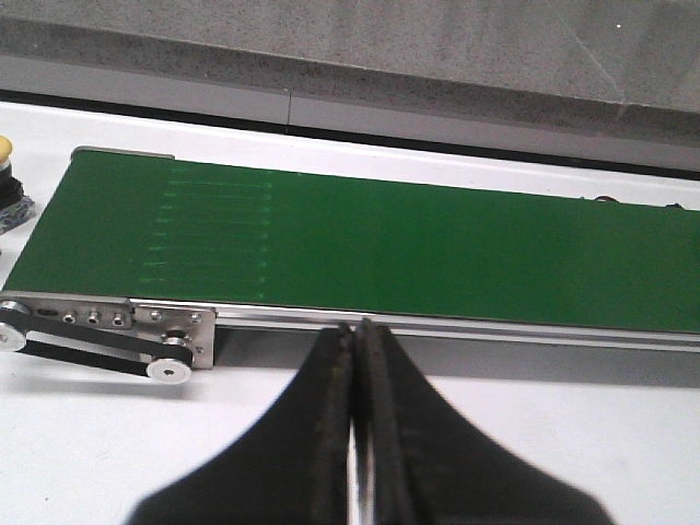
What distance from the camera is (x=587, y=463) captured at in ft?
1.254

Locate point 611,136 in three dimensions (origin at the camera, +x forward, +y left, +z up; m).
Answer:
(0.640, -0.309, 0.121)

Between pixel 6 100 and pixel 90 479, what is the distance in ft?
1.460

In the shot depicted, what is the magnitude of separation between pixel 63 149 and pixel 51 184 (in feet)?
0.179

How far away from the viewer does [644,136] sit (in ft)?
2.100

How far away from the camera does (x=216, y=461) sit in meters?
0.066

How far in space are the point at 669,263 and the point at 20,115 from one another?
638mm

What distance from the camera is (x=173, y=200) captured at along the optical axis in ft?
1.346

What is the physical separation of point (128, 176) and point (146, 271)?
103 millimetres

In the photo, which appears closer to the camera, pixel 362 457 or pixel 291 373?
pixel 362 457

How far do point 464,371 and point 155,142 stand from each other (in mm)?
388

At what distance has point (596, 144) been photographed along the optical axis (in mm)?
652

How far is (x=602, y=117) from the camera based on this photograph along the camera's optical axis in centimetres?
61.5

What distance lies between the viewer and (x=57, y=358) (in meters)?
0.336

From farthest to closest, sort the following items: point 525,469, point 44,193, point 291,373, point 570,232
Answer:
1. point 44,193
2. point 570,232
3. point 291,373
4. point 525,469

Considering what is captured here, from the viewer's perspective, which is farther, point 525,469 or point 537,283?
point 537,283

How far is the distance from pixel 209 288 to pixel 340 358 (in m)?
0.272

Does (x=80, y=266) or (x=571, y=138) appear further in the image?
(x=571, y=138)

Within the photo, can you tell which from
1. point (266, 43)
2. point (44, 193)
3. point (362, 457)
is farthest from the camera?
point (266, 43)

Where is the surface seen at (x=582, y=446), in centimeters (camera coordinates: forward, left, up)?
(39.1, -16.7, -15.1)

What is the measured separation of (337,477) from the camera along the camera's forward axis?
0.231 feet

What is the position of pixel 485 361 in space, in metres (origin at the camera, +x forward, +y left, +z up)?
(0.435, -0.108, -0.100)

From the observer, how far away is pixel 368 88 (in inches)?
22.84
